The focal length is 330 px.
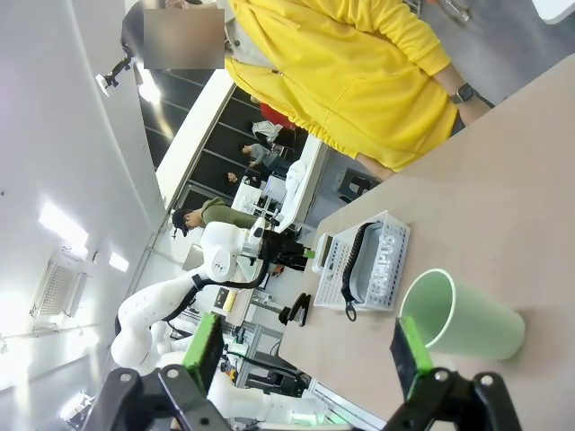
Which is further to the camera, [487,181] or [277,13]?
[277,13]

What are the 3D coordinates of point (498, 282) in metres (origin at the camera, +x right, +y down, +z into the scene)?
(0.300, 0.086, 0.393)

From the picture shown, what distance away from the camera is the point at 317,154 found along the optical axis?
216.0cm

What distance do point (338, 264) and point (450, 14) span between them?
320.0 centimetres

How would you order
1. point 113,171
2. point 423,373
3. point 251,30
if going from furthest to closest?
point 113,171
point 251,30
point 423,373

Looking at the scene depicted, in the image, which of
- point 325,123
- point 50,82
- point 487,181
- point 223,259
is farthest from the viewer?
point 50,82

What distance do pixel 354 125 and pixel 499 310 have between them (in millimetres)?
611

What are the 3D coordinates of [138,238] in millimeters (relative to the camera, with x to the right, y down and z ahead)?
(-2279, 243, 4611)

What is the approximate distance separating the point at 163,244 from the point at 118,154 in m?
2.769

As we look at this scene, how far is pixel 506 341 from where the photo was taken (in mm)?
297

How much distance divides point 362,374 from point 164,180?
5.444 m

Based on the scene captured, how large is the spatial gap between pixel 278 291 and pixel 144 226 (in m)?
2.299

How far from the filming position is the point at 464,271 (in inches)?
18.73

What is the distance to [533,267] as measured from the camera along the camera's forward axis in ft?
1.116

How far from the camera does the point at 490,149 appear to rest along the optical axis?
50.3cm

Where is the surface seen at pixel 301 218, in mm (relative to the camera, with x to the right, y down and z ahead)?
(83, -24, 2055)

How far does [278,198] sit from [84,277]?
2783 mm

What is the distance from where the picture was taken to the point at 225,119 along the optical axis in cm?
606.8

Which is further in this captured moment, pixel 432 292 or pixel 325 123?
pixel 325 123

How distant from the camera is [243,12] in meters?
0.688

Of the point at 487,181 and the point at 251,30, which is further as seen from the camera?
the point at 251,30

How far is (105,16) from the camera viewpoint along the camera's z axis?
1.700 meters

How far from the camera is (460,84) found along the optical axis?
26.07 inches
